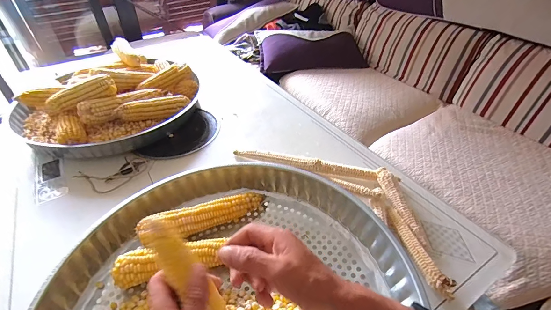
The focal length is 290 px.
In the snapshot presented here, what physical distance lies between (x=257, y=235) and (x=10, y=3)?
7.113 ft

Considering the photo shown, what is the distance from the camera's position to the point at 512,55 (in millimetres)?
1068

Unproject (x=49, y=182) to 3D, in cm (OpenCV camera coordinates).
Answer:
(-48.4, 5.9, 62.9)

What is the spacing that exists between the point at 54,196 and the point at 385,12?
1541mm

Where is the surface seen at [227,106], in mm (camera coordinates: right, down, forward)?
(-141, -141, 858)

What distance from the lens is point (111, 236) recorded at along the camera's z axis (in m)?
0.487

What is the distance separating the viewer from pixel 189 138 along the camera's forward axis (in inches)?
29.37

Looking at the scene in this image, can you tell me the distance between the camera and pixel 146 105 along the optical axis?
70.7cm

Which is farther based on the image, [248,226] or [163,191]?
[163,191]

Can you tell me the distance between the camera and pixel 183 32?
2032 mm

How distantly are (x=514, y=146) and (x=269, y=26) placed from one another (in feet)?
4.381

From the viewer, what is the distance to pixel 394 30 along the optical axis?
4.651 ft

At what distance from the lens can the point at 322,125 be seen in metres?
0.763

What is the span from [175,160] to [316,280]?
1.622 feet

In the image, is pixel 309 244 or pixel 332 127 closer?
pixel 309 244

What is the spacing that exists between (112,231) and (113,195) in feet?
0.479

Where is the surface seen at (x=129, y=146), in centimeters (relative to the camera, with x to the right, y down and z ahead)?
(-33.0, -2.0, 66.5)

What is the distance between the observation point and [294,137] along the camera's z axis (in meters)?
0.739

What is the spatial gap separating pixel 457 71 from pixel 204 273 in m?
1.329

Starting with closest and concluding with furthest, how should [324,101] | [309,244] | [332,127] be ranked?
[309,244] → [332,127] → [324,101]

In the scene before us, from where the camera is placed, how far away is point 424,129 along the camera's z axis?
1.146 metres

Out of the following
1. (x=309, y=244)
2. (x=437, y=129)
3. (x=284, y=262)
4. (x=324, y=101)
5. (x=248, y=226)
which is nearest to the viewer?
(x=284, y=262)

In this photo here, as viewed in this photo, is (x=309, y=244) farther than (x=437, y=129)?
No
